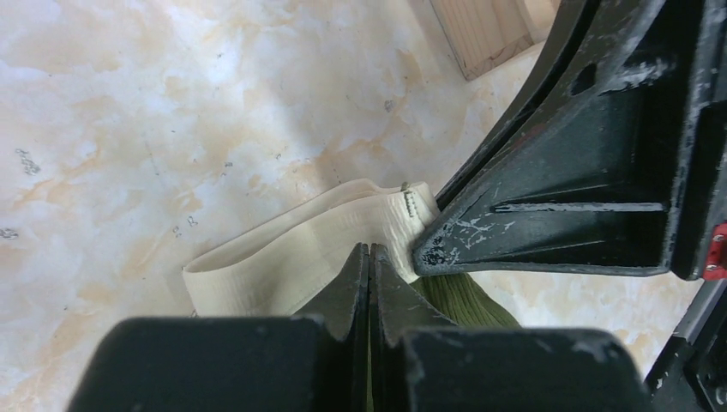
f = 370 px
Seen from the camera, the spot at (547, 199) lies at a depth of 120 millimetres.
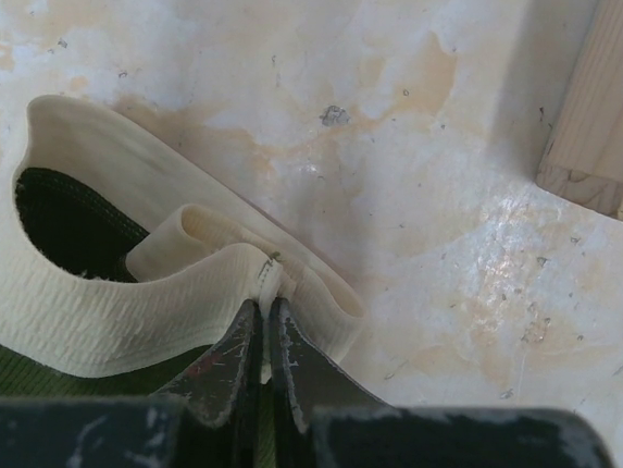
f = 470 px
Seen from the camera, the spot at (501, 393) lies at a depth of 149 millimetres.
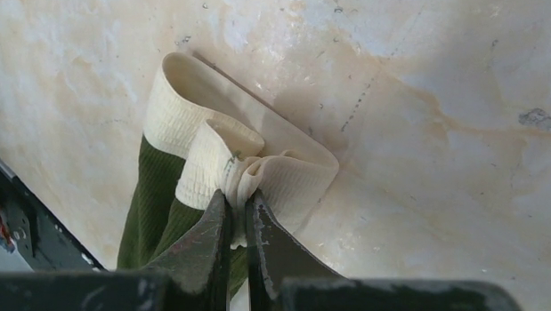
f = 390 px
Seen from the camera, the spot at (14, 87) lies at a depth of 304 millimetres.
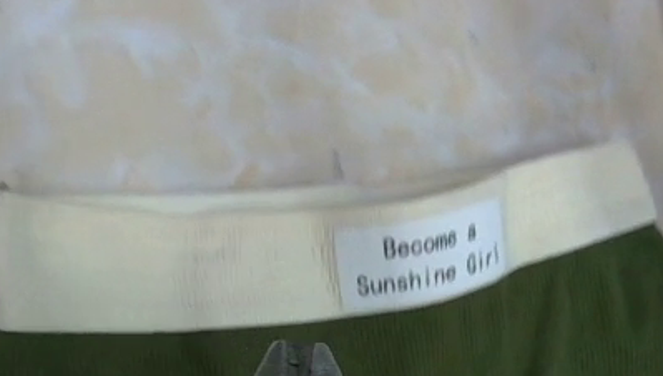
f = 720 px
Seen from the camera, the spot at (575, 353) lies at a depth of 281 millimetres.
